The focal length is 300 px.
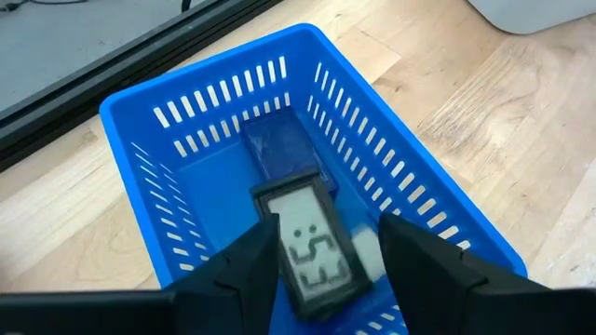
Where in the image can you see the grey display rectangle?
(307, 223)

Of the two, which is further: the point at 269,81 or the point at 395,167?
the point at 269,81

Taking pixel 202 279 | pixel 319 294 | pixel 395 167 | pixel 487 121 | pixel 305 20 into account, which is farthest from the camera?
pixel 305 20

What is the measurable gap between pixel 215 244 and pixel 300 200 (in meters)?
0.061

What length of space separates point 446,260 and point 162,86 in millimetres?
141

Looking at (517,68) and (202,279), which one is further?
(517,68)

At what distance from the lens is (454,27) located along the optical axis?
250 mm

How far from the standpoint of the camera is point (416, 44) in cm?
24.0

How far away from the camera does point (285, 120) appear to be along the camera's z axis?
0.597ft

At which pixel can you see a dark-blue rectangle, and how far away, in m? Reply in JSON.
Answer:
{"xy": [280, 143], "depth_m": 0.174}

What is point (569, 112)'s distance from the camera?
214 millimetres

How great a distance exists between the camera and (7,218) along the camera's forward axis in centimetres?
17.1

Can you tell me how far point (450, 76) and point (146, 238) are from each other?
0.226 m

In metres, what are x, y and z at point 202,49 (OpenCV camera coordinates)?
(-0.077, -0.095, 0.236)

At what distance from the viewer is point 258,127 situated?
0.589 feet

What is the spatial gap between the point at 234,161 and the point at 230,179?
1.2cm

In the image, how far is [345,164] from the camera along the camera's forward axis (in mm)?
182

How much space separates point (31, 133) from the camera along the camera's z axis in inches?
7.31

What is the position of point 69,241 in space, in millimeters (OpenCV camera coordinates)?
(-128, 39, 166)
